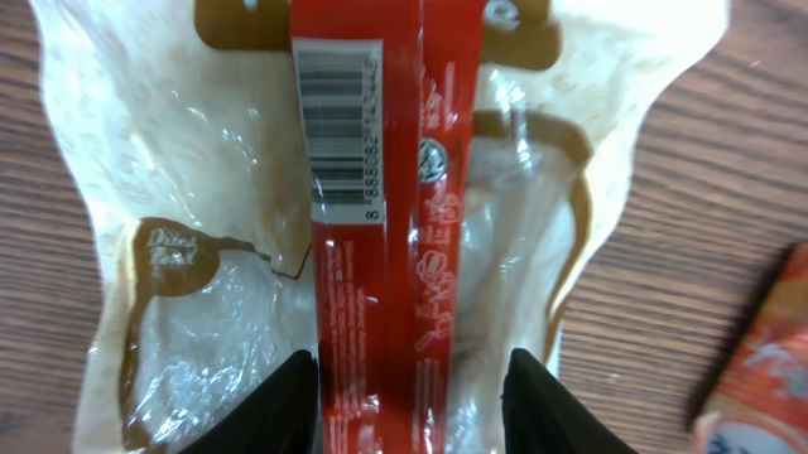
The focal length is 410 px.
Determine the lateral and vertical displacement of the end effector required to align it with the red packet at pixel (753, 420) in the gripper's own frame. (in cm) Digits only. Use signs: + is right and down. Answer: (+10.0, +2.8)
what is distance of the red packet at pixel (753, 420) to the camera
(in cm) Digits only. Answer: 11.5
